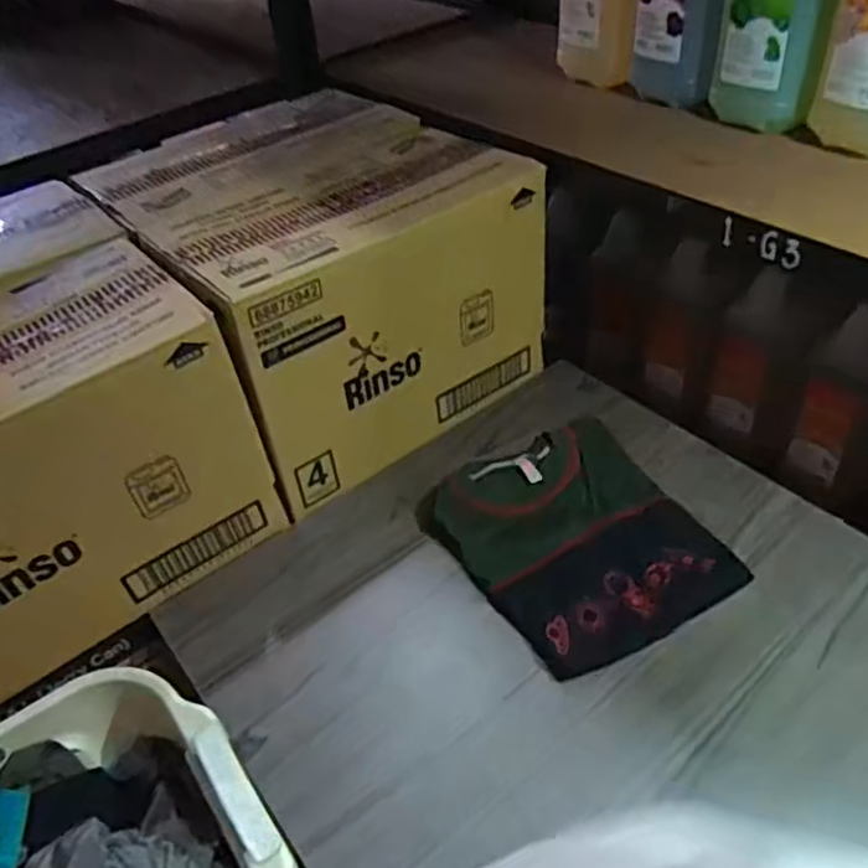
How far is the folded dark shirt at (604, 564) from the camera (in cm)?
77.2
